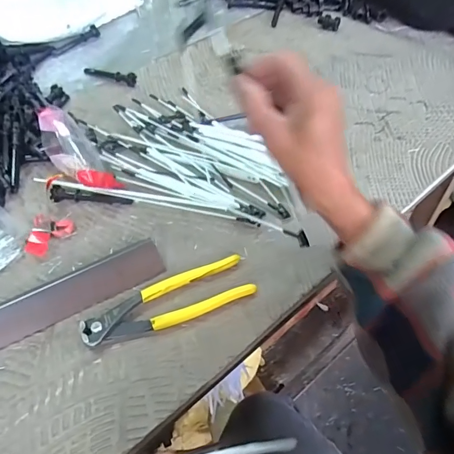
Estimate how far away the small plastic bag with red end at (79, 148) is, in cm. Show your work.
Opposite edges: (46, 106), (107, 189)
Actual size parallel to the image plane ≈ 12.4 cm
Size in pixels = √((107 - 46)² + (189 - 106)²) = 103 px
Focal length ≈ 410 px
Distance from the camera = focal length · actual size / size in pixels = 410 · 12.4 / 103 = 49.4 cm
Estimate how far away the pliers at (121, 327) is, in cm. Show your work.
Opposite edges: (79, 324), (241, 259)
Actual size parallel to the image plane ≈ 16.8 cm
Size in pixels = √((241 - 79)² + (324 - 259)²) = 175 px
Distance from the camera = focal length · actual size / size in pixels = 410 · 16.8 / 175 = 39.4 cm
